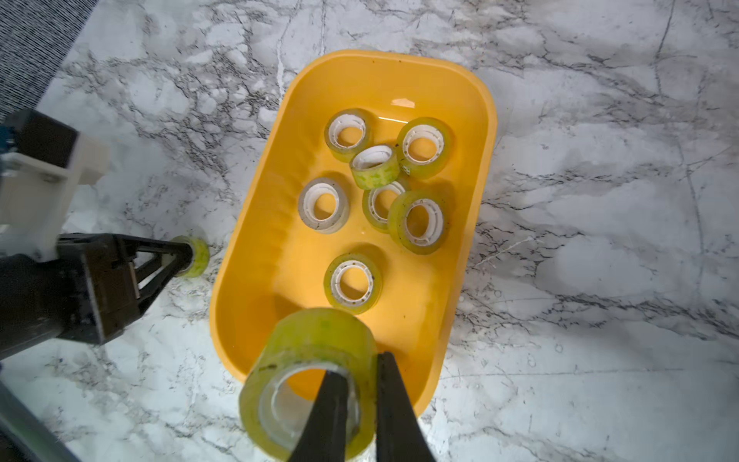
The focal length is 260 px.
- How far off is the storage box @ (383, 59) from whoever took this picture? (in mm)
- The depth is 202 millimeters.
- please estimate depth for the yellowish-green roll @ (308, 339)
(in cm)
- 8.4 centimeters from the camera.
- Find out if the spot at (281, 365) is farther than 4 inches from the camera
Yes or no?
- no
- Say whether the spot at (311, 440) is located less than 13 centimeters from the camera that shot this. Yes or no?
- yes
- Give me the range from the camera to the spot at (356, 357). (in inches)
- Depth: 3.3 inches.
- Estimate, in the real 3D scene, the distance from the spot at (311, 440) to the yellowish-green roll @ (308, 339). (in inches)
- Around 1.1 inches, point to point.
